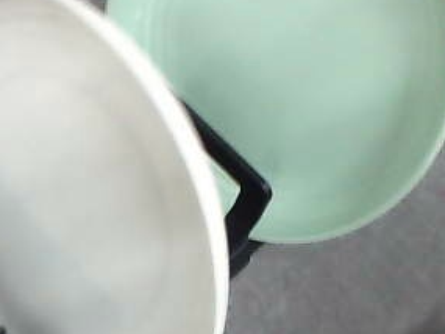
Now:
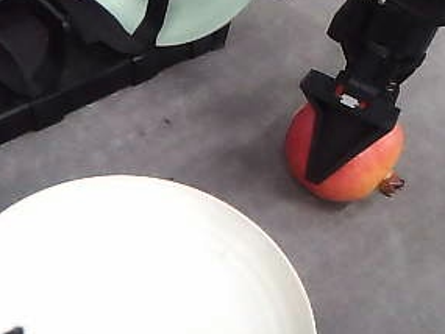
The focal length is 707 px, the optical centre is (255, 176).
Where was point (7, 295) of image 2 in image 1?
out of view
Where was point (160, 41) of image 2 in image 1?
[258, 236]
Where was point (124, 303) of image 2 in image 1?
out of view
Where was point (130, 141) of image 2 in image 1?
out of view
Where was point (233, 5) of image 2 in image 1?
[361, 200]
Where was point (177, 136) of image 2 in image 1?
out of view
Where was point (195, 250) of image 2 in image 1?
out of view
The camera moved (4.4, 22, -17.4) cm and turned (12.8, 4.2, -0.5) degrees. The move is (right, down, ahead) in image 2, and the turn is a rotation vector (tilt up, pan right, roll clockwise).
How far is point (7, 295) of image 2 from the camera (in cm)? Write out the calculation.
Same point in image 1: out of view, so can't triangulate
Depth ≈ 39.3 cm
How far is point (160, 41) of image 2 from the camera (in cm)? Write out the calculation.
Same point in image 1: (258, 236)
Lens distortion: small
Corrected for the turn = (258, 236) rotated by (-12.8, -4.2, 0.5) degrees = (204, 401)
Parallax in y = 401 − 41 = 360 px
Pixels from centre = 401 − 176 = 225 px
Depth = (focal length × move down − pixels from centre × move ahead) ÷ parallax = (707 × 22 − 225 × (-17.4)) ÷ 360 = (15554 − (-3915)) ÷ 360 = 19469 ÷ 360 = 54.1 cm
